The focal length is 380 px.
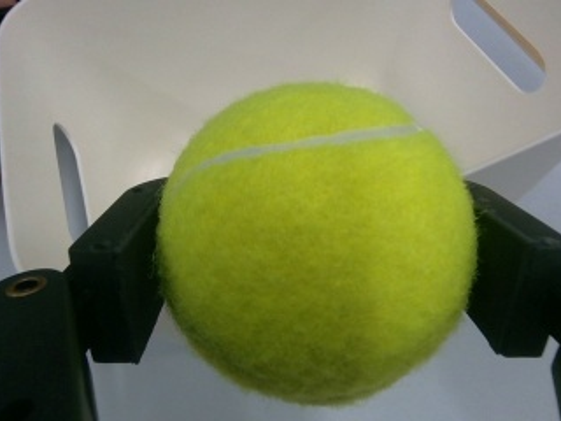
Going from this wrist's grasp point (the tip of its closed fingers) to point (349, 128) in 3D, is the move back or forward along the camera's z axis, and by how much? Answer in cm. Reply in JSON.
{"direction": "back", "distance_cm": 4.2}

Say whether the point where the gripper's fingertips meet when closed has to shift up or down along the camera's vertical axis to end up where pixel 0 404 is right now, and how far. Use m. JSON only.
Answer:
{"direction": "down", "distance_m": 0.017}

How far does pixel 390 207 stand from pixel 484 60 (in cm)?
22.9

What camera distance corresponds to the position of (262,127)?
71mm

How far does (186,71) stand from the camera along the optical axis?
0.269m

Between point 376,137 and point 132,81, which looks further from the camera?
point 132,81

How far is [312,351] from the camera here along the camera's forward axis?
0.066m

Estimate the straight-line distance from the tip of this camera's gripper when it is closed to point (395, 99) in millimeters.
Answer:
260

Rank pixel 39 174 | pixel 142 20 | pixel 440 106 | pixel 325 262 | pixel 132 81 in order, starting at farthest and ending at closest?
pixel 440 106 → pixel 132 81 → pixel 142 20 → pixel 39 174 → pixel 325 262

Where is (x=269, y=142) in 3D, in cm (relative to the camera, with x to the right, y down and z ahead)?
(-0.2, -1.2, 6.9)

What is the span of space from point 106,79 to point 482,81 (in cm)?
24.5

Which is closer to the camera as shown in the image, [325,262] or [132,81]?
[325,262]

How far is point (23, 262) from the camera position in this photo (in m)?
0.127

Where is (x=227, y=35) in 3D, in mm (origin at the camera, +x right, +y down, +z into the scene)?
(-37, -120, 261)

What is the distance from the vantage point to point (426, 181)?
0.071 m

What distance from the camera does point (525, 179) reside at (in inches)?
7.05

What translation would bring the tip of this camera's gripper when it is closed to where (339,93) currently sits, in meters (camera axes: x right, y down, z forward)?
(0.004, -0.030, -0.036)

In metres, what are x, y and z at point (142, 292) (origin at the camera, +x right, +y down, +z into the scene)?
(-0.029, 0.017, 0.080)

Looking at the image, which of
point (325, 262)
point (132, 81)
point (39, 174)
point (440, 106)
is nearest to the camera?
point (325, 262)

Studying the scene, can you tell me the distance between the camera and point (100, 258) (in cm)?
6.9

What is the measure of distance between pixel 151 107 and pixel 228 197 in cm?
23.9

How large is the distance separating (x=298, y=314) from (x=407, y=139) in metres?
0.038

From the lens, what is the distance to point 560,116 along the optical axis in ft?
0.660

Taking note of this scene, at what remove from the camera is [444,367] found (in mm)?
238

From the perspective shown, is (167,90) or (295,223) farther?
(167,90)

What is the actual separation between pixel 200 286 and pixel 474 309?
0.212 ft

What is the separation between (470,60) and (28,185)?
0.265 m
